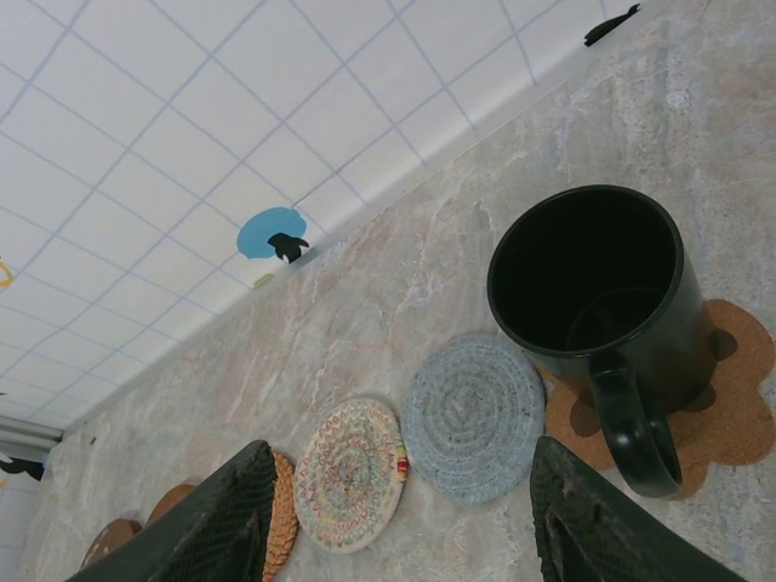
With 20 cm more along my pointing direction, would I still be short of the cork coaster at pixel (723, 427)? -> no
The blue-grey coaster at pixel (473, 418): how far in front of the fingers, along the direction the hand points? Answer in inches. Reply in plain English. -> The fingertips would come level with the blue-grey coaster at pixel (473, 418) after a forward move of 6.6 in.
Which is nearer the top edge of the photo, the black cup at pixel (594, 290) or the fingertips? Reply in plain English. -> The black cup at pixel (594, 290) is nearer the top of the photo than the fingertips.
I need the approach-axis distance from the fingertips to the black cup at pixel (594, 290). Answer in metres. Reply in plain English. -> Looking down the gripper's axis, the fingertips are behind the black cup at pixel (594, 290) by 0.176 m.
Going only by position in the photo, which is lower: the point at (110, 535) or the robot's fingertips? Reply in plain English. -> The point at (110, 535) is lower in the photo.
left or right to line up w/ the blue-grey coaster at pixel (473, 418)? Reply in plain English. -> Compared with the jaws, the blue-grey coaster at pixel (473, 418) is off to the right.
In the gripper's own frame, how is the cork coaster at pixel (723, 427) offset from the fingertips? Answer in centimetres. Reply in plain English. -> The hand-frame displacement from the fingertips to the cork coaster at pixel (723, 427) is 15.2 cm right, 8.1 cm down and 10.2 cm forward.
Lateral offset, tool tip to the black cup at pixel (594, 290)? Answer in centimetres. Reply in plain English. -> To line the gripper up with the black cup at pixel (594, 290), it needs to move 11.2 cm right.
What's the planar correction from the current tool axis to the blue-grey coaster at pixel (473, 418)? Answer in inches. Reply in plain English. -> In the gripper's own frame, pointing the fingers straight at the blue-grey coaster at pixel (473, 418) calls for a shift of 1.9 in right and 5.2 in down.
